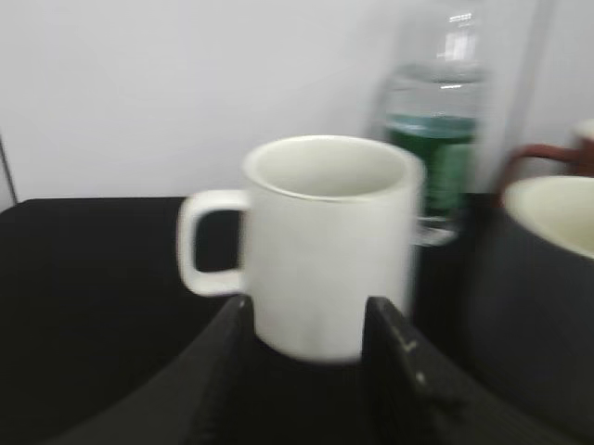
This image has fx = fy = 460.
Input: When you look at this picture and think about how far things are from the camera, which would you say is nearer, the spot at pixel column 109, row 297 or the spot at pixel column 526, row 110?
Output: spot at pixel column 109, row 297
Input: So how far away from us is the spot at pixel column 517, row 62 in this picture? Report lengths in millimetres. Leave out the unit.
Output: 414
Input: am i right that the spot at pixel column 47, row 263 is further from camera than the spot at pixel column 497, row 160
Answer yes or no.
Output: no
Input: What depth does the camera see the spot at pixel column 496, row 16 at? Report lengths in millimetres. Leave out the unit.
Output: 395
